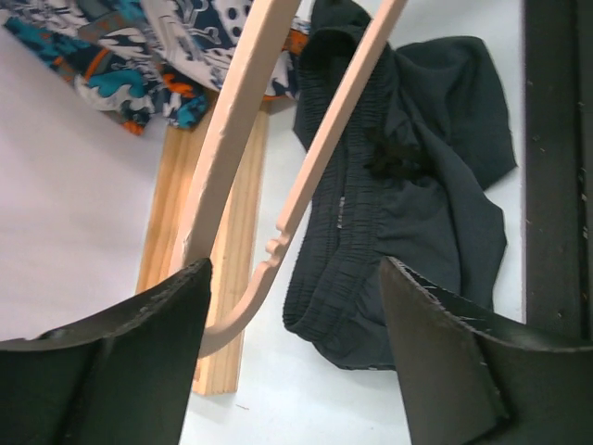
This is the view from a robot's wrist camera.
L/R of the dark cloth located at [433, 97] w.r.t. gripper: right
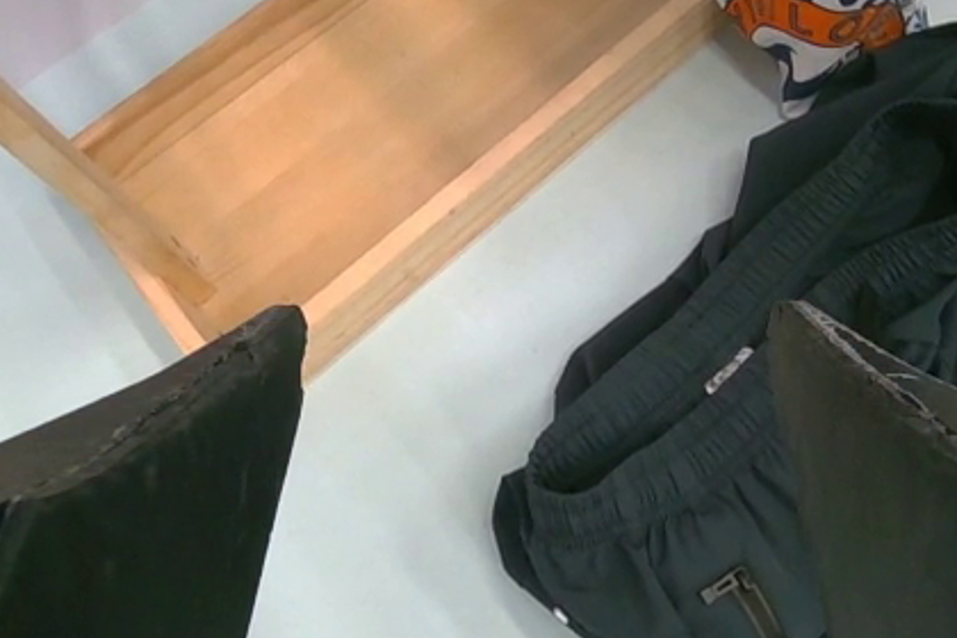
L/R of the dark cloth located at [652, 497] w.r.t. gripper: right
